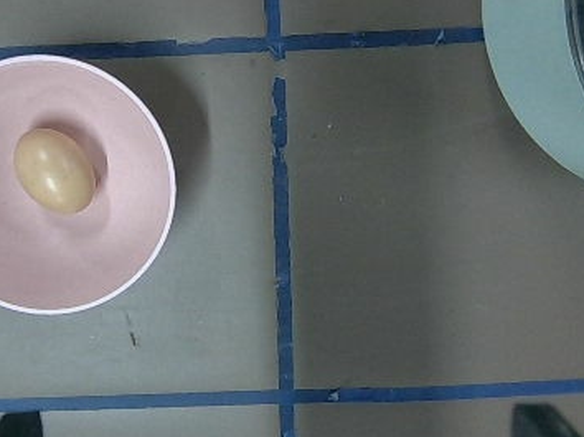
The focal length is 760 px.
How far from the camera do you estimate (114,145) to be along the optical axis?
477 mm

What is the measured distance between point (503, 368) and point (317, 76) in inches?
9.21

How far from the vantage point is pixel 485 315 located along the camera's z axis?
531mm

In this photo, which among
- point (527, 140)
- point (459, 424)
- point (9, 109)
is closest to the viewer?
point (9, 109)

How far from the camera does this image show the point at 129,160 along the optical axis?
476 millimetres

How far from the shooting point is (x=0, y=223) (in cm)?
47.4

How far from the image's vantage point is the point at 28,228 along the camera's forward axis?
1.583ft

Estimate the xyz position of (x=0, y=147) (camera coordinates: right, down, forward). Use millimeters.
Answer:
(-185, -45, 470)

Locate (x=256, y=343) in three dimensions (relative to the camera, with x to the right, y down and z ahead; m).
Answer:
(-0.024, 0.084, 0.524)

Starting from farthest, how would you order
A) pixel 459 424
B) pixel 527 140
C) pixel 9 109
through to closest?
pixel 459 424 → pixel 527 140 → pixel 9 109

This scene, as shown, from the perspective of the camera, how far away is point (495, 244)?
52.1cm

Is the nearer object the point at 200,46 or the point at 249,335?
the point at 200,46

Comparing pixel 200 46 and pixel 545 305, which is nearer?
pixel 200 46

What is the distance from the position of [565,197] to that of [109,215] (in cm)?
29.6

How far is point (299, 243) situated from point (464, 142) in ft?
0.410

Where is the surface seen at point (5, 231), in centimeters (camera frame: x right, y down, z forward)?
(-18.2, 0.9, 47.4)

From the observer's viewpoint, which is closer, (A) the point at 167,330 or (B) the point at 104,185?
(B) the point at 104,185

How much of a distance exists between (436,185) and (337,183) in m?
0.064

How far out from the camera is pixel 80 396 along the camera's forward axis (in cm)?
52.3

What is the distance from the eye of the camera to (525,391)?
1.788 ft

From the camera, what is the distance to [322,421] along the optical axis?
539 millimetres

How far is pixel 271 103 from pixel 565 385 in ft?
0.903

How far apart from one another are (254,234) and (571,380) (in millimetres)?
235
